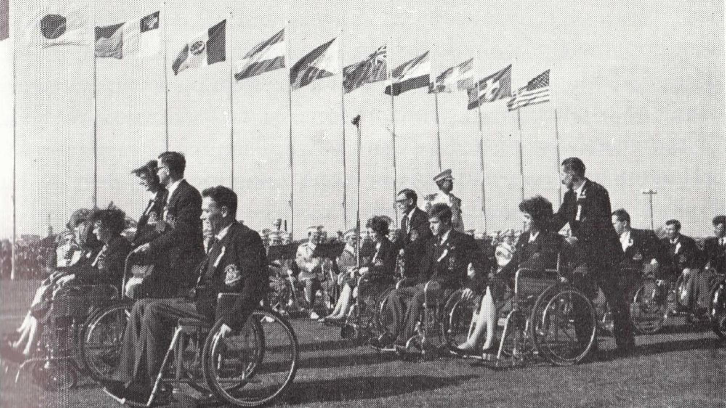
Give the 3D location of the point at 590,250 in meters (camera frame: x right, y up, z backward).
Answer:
(2.01, -0.41, -6.54)

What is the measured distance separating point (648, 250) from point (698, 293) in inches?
29.2

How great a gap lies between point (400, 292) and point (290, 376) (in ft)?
6.76

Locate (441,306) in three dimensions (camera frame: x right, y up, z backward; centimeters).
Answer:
(68, -88, -634)

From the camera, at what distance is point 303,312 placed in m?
12.1

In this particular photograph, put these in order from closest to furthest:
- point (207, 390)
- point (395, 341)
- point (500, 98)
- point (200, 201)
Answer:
point (207, 390), point (200, 201), point (395, 341), point (500, 98)

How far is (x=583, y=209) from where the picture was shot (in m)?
6.55

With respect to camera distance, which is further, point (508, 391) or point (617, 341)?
point (617, 341)

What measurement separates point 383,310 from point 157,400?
2600 millimetres

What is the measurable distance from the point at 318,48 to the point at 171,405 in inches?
450

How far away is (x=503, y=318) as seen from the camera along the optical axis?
5.95 meters

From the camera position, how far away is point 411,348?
273 inches

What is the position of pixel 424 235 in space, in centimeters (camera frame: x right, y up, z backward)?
(59, -31, -707)

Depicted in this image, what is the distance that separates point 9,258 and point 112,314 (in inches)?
37.4

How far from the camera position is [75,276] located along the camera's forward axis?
18.5 feet

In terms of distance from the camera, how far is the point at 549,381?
5152mm

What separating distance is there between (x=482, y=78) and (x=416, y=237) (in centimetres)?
1245

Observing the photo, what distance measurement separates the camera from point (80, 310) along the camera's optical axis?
5348mm

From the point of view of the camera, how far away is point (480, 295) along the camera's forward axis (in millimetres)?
6254

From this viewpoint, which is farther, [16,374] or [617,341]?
[617,341]

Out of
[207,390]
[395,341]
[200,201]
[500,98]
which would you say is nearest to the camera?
[207,390]

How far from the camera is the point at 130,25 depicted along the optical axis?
1332cm
